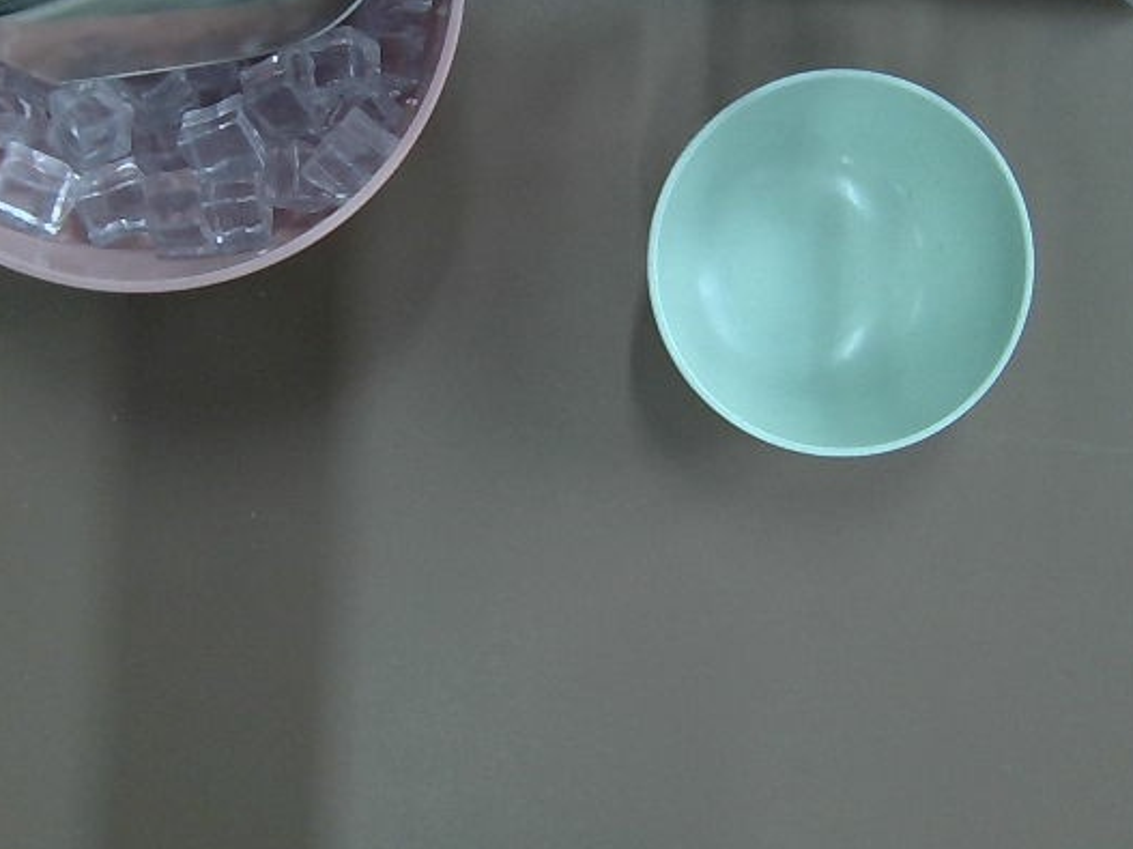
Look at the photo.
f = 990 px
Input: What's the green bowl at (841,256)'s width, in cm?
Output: I'd estimate 13.5 centimetres.
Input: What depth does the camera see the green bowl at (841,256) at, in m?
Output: It's about 0.395 metres away.
